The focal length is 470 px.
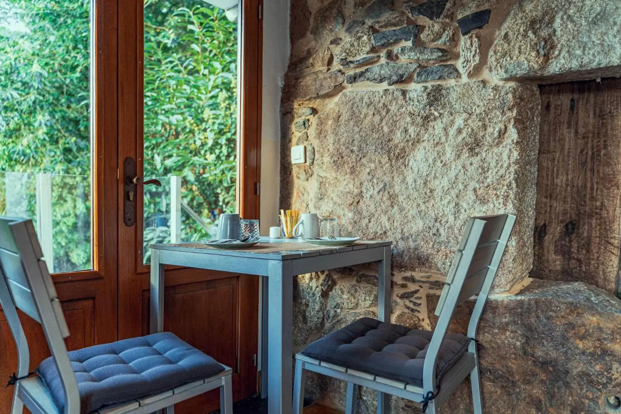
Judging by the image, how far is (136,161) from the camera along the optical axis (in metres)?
1.85

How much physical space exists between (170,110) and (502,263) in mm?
1498

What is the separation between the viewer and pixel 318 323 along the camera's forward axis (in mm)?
2291

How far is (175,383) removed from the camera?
127cm

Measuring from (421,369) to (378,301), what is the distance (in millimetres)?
725

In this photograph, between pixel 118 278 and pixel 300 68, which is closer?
pixel 118 278

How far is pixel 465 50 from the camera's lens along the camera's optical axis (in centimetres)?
189

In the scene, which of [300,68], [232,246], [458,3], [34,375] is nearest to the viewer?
[34,375]

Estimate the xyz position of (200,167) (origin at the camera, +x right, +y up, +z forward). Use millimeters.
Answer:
(-498, 177, 2127)

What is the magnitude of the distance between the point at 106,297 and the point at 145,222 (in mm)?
329

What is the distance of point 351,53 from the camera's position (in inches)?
87.1

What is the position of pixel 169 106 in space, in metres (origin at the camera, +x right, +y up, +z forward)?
(-0.60, 0.43, 2.00)

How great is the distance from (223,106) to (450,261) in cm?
125

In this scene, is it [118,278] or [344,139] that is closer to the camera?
[118,278]

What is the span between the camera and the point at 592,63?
1.63 metres

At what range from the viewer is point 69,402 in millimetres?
1073

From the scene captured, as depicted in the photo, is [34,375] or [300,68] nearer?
[34,375]

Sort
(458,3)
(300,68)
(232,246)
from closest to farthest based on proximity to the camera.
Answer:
(232,246) < (458,3) < (300,68)

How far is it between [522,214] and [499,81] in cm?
53

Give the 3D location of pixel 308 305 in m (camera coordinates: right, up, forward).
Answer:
(-0.01, -0.49, 2.33)

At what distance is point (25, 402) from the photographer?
49.2 inches

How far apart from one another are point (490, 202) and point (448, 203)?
17 centimetres

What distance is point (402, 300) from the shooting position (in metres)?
2.07
